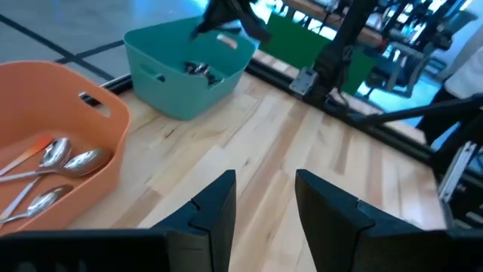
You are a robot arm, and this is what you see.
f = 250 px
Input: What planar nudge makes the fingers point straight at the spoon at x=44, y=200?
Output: The move is 25.9 cm left and 12.0 cm down.
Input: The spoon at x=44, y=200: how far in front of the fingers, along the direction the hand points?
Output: 15.9 cm or so.
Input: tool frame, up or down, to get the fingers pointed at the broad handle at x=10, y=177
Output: To aim directly at the broad handle at x=10, y=177, the end effector must shift, in its own frame, down.
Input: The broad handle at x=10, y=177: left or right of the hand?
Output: Confirmed: left.
